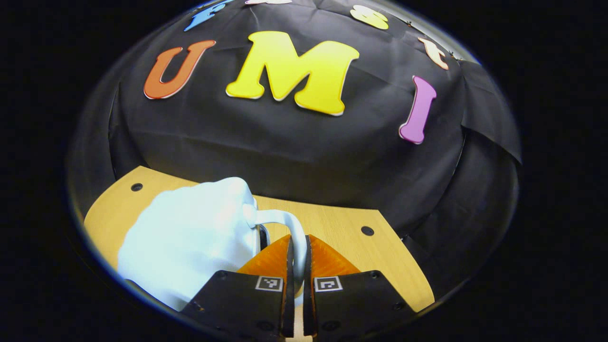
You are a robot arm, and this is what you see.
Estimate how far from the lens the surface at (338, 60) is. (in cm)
about 23.5 cm
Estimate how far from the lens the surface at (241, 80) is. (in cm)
about 25.1 cm
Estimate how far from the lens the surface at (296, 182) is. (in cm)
about 40.4 cm
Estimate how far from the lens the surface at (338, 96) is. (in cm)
about 28.8 cm
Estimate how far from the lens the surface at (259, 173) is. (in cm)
about 37.5 cm
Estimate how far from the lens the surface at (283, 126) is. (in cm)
about 31.4 cm
